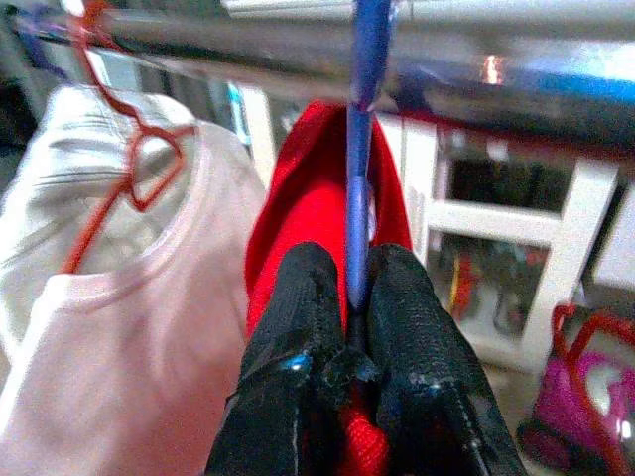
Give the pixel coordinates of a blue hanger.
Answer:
(358, 188)

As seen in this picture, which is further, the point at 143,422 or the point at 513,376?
the point at 513,376

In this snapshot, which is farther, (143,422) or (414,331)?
(143,422)

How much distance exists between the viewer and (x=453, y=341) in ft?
0.21

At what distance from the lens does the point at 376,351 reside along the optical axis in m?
0.07

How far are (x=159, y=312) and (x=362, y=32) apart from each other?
242 mm

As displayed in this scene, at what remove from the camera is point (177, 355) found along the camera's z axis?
0.919ft

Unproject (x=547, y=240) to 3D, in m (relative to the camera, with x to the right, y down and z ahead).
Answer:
(0.429, 0.013, 0.753)

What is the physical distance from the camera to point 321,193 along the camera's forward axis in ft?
0.44

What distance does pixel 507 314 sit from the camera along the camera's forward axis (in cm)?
90.7

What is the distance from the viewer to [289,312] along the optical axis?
0.221 feet

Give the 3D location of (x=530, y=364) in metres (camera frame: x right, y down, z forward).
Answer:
(0.482, 0.297, 0.911)

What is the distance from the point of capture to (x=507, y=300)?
89.2cm

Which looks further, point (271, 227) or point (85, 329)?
point (85, 329)

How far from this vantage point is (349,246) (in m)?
0.09

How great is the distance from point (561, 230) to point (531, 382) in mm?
386

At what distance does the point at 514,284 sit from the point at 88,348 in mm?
844

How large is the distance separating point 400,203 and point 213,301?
21.9 centimetres
